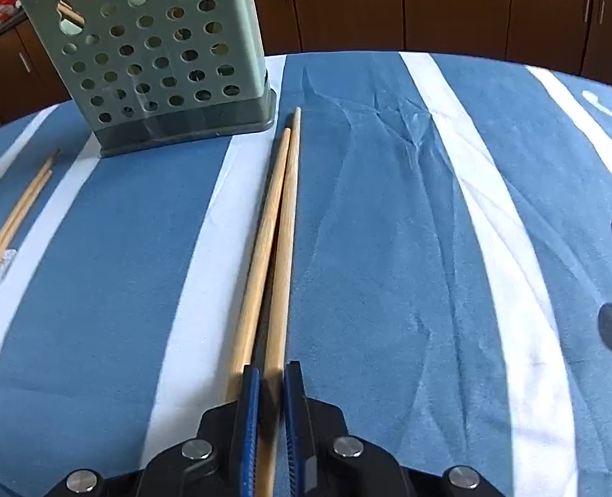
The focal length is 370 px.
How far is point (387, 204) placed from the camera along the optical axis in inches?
7.20

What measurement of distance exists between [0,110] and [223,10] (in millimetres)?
1989

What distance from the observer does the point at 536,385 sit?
0.12m

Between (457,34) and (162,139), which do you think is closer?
(162,139)

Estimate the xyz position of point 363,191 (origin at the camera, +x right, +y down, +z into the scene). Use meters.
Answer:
(0.030, -0.030, 0.191)

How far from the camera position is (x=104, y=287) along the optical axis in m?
0.17

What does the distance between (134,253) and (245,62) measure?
0.13 metres

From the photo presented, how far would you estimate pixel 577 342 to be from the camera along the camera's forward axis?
0.12 meters

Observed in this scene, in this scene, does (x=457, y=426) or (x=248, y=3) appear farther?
(x=248, y=3)

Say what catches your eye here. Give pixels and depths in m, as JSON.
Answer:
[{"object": "holder", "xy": [151, 51], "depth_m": 0.188}]

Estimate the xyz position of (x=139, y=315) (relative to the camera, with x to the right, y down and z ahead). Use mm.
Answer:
(-74, 29, 154)

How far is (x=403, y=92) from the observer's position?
0.851 feet

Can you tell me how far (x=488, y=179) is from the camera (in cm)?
19.2

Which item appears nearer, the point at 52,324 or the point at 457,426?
the point at 457,426

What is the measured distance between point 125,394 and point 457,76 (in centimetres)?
32.4

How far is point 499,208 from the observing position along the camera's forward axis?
0.18 meters

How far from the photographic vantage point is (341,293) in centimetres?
15.3

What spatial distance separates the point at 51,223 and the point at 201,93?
13.1cm
